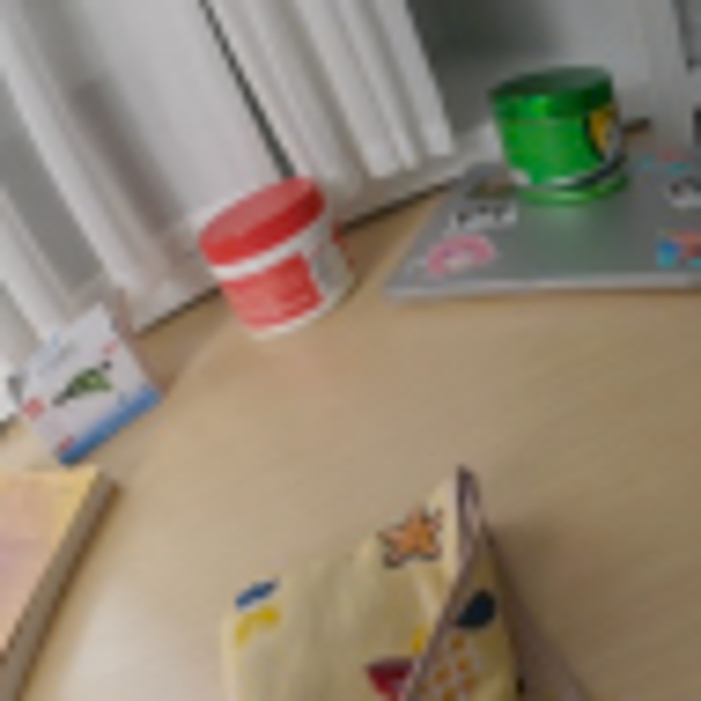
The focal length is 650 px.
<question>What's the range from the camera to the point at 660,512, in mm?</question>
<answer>Approximately 234 mm.</answer>
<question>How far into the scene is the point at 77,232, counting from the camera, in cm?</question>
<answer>Approximately 51.9 cm.</answer>
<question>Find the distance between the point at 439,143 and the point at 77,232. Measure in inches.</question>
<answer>Approximately 12.3 in.</answer>
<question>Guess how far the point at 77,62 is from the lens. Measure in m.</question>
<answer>Approximately 0.458 m.</answer>
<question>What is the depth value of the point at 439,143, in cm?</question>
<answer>Approximately 52.5 cm.</answer>
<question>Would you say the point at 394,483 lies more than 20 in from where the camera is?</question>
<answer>No.</answer>
